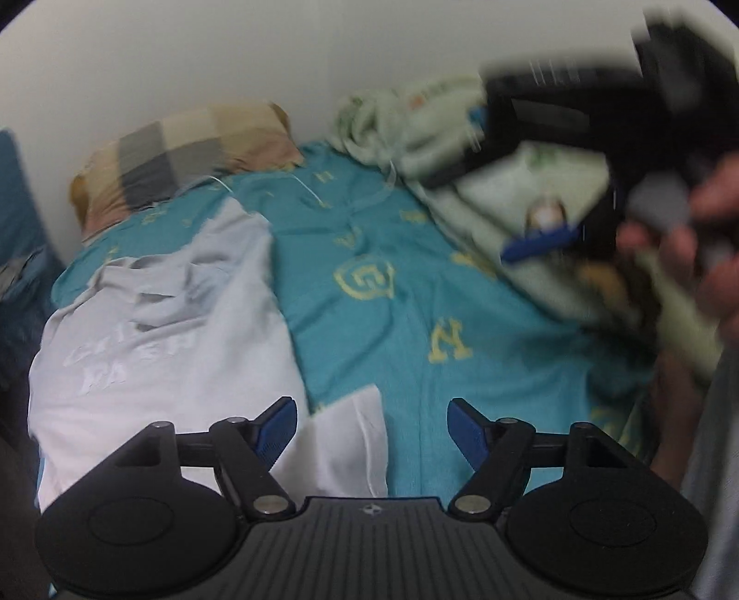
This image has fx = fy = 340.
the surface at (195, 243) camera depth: 17.9 in
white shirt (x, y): (175, 350)
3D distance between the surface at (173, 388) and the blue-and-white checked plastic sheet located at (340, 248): no blue-and-white checked plastic sheet in view
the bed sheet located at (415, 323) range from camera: 13.7 in
